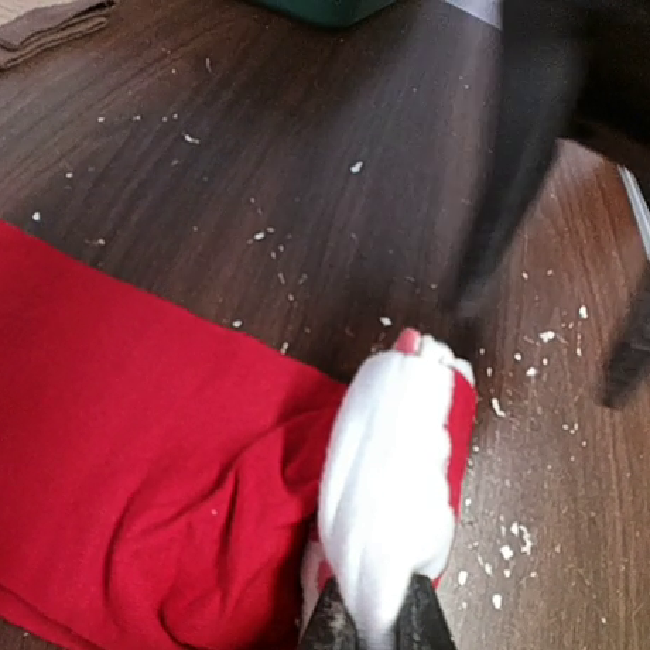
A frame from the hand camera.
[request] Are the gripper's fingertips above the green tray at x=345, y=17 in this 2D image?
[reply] no
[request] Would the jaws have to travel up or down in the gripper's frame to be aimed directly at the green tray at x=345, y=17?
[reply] up
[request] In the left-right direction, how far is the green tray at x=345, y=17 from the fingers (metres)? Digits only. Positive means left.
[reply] 0.021
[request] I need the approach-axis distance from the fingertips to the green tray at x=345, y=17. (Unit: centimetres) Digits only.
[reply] 24.6
